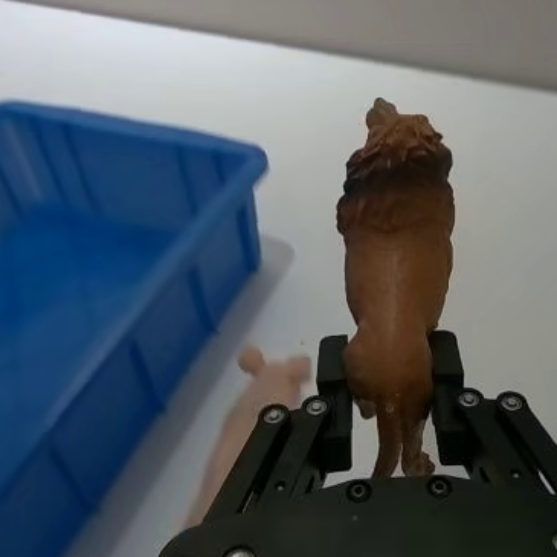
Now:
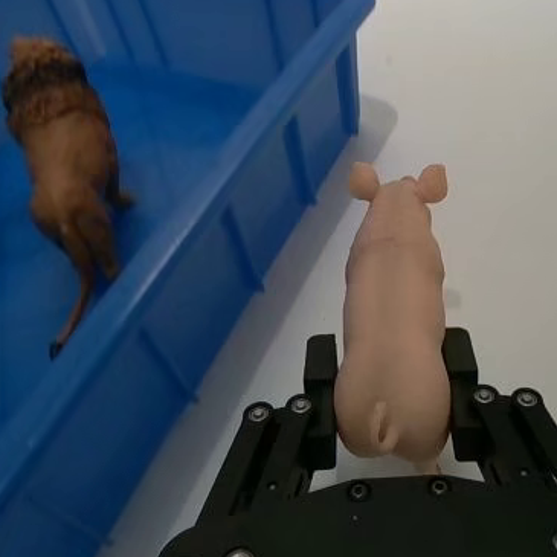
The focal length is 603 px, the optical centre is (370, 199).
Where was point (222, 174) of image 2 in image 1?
[127, 316]
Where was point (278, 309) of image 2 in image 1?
[179, 427]
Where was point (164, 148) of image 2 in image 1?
[89, 287]
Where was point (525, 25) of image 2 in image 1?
hidden
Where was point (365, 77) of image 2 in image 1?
[269, 220]
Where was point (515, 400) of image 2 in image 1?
on the gripper
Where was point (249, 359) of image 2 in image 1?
[150, 473]
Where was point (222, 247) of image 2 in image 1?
[127, 375]
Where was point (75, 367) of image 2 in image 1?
out of view
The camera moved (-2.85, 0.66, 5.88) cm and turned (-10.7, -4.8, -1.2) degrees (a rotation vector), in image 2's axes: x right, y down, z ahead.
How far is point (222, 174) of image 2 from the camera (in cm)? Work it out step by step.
Match in image 1: (127, 316)
Lens distortion: small
With the camera's turn undone = (127, 316) rotated by (10.7, 4.8, 1.2) degrees = (187, 196)
Parallax in x = 187 - 222 = -35 px
Pixels from centre = 187 - 370 = -183 px
Depth = (focal length * move right - pixels from centre * move ahead) / parallax = (603 * (-2.85) - (-183) * 5.88) / (-35) = (-1718.55 - (-1076.04)) / (-35) = -642.51 / (-35) = 18.4 cm
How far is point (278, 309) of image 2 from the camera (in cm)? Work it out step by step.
Match in image 1: (179, 427)
Lens distortion: small
With the camera's turn undone = (179, 427) rotated by (10.7, 4.8, 1.2) degrees = (238, 299)
Parallax in x = 238 - 278 = -40 px
Pixels from centre = 238 - 370 = -132 px
Depth = (focal length * move right - pixels from centre * move ahead) / parallax = (603 * (-2.85) - (-132) * 5.88) / (-40) = (-1718.55 - (-776.16)) / (-40) = -942.39 / (-40) = 23.6 cm
